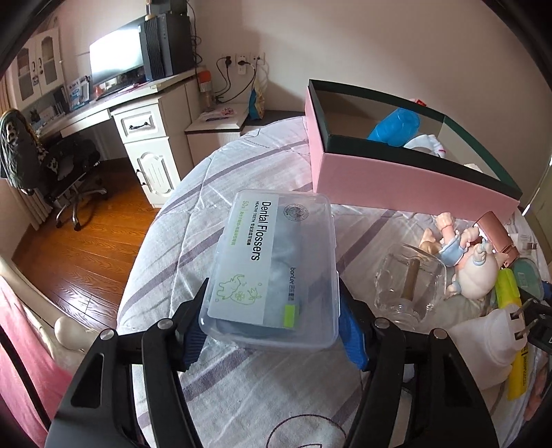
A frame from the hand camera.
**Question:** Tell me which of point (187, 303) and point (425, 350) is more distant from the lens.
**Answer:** Point (187, 303).

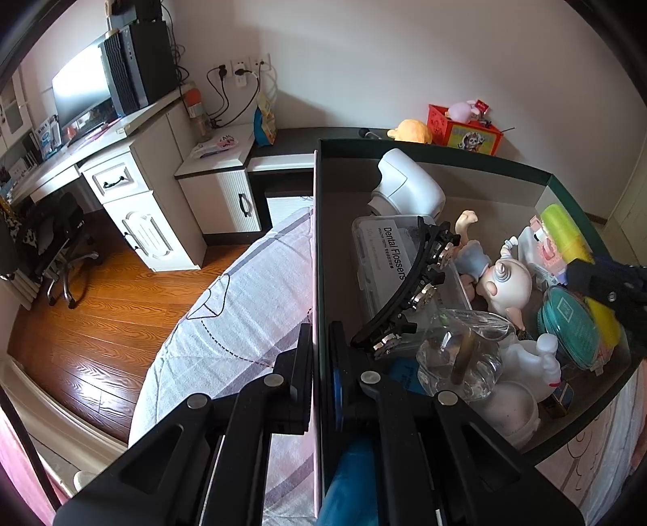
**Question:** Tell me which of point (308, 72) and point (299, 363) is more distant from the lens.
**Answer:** Point (308, 72).

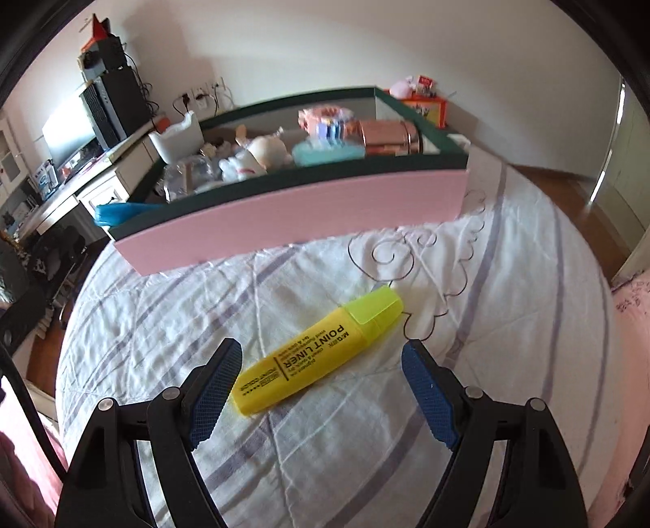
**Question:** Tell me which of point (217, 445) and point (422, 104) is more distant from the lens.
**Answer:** Point (422, 104).

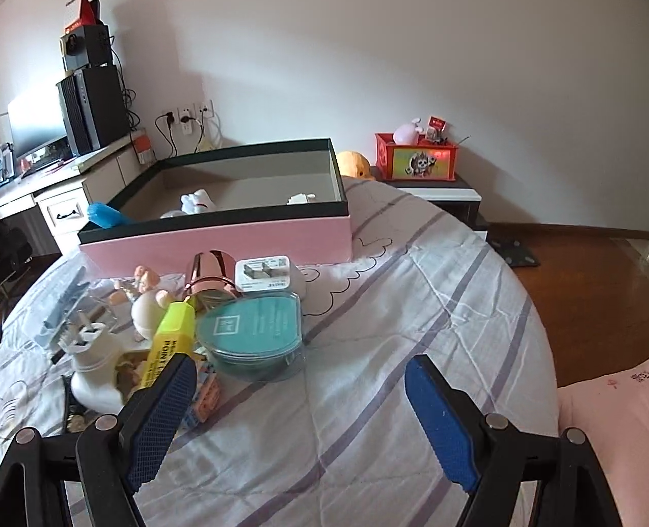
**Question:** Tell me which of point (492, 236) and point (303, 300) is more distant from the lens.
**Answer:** Point (492, 236).

